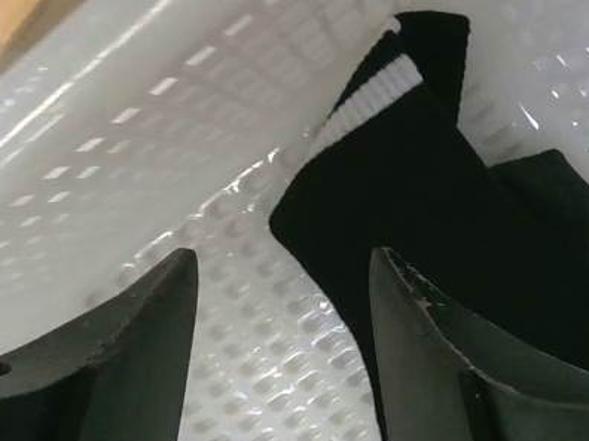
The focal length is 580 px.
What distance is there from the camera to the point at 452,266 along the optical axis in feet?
0.632

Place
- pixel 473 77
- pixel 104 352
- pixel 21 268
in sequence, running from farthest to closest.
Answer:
pixel 473 77 → pixel 21 268 → pixel 104 352

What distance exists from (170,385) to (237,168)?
106 millimetres

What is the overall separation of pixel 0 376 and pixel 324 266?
13.6 centimetres

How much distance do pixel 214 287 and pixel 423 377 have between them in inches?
5.67

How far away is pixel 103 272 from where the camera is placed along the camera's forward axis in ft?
0.728

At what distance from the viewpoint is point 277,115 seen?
7.74 inches

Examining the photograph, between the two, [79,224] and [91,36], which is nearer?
[91,36]

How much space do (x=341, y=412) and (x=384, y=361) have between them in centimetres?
11.8

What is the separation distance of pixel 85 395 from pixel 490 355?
0.054 metres

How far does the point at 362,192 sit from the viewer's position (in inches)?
7.40

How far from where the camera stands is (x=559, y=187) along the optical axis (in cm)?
19.2

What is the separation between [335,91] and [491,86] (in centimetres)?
5.4

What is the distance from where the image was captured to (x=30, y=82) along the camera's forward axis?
108 mm

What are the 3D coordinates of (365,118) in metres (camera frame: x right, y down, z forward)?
(0.022, -0.032, 0.180)

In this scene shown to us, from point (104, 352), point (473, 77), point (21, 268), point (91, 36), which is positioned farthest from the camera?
point (473, 77)

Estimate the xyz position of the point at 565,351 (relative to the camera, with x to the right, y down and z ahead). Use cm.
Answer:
(8.9, 4.3, 19.3)

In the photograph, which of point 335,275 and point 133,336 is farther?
point 335,275

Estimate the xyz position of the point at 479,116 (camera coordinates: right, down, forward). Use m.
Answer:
(0.065, -0.037, 0.202)

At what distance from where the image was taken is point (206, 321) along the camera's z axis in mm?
231

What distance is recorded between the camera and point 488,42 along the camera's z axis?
189mm

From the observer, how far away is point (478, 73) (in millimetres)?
197
